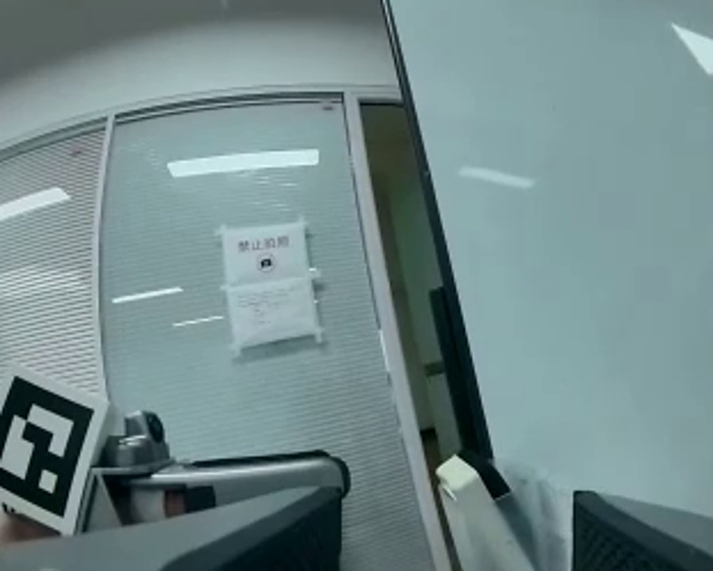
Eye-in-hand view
Input: distance camera the box at (489, 546)
(Unit: centimetres)
Output: Around 18.7 centimeters
Input: What's the range from the camera to the surface at (404, 381) (centimetres)?
Output: Around 129.3 centimeters
Input: Tell me the distance between the camera and the surface at (338, 381). (Unit: centimetres)
Output: Around 127.5 centimeters
